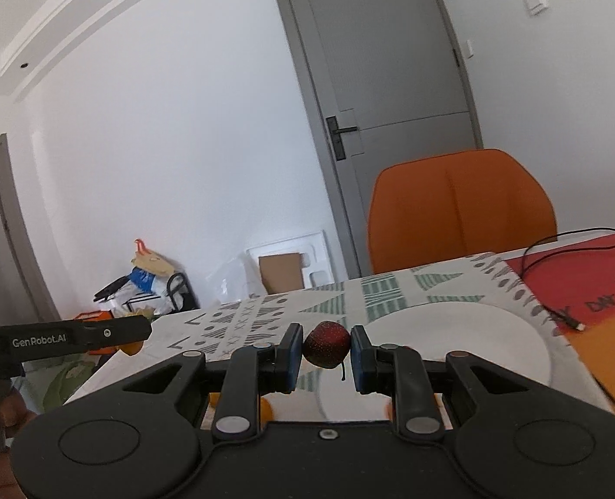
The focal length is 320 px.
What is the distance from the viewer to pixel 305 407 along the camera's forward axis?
0.288 metres

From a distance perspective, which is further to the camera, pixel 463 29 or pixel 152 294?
pixel 152 294

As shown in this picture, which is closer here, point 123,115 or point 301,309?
point 301,309

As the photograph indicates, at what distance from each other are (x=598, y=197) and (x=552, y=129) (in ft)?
0.981

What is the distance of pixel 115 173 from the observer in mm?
1834

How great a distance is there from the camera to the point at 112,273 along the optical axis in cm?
205.7

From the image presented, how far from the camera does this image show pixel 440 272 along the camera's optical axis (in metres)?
0.480

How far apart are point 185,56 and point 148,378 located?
1998mm

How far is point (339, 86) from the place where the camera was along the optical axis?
150.7cm

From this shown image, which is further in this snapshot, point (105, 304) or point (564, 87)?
point (105, 304)

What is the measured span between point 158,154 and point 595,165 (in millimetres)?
2085

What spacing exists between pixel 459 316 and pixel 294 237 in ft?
4.934

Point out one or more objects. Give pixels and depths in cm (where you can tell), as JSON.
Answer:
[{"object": "small red fruit", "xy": [327, 345], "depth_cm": 11.7}, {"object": "orange fruit", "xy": [265, 409]}, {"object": "plate", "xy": [471, 341], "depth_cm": 28.3}]

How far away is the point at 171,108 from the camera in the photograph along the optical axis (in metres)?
1.664

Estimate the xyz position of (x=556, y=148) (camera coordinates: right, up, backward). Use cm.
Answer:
(83.0, 34.8, -81.6)

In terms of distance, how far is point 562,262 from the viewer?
386 mm

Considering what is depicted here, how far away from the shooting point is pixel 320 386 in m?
0.261

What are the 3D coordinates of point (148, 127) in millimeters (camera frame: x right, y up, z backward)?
(-980, 745, -1716)
